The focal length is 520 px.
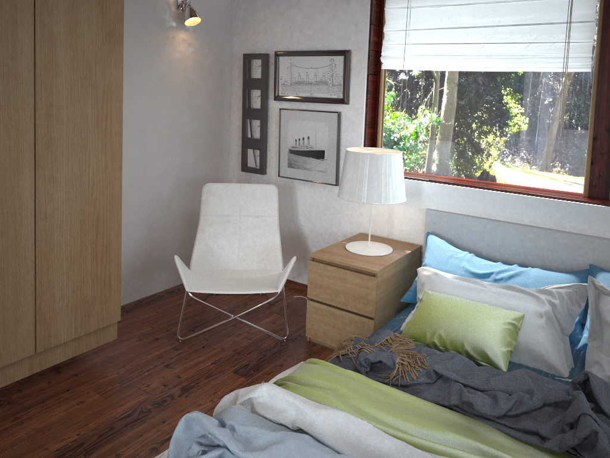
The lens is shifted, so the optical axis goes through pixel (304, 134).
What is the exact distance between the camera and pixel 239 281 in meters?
3.13

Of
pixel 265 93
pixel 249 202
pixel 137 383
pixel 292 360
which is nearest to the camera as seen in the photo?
pixel 137 383

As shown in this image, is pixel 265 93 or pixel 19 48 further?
pixel 265 93

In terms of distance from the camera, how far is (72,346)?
8.14ft

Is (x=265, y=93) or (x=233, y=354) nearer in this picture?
(x=233, y=354)

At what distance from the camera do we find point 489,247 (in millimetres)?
2951

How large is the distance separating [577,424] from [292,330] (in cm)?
180

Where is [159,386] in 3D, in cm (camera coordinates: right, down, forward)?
(-69, 120, 249)

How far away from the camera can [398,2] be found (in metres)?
3.36

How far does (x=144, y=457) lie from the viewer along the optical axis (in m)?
2.00

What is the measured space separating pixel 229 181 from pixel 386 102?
4.73 ft

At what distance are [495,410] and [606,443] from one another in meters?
0.33

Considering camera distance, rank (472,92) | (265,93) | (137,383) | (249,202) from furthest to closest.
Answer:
1. (265,93)
2. (249,202)
3. (472,92)
4. (137,383)

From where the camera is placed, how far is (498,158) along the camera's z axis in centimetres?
307

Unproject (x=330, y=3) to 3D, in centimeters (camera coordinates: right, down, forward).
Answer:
(17, -89, 353)

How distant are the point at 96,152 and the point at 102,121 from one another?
0.49 ft

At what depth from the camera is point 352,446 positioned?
1597mm

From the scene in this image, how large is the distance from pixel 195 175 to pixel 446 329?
7.15ft

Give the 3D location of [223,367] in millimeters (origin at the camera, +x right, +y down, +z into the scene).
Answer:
(-418, 1197, 2672)

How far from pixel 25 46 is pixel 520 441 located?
7.61 ft

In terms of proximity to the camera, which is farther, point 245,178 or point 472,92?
point 245,178

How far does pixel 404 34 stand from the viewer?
3.35m

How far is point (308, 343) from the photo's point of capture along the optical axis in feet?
9.71
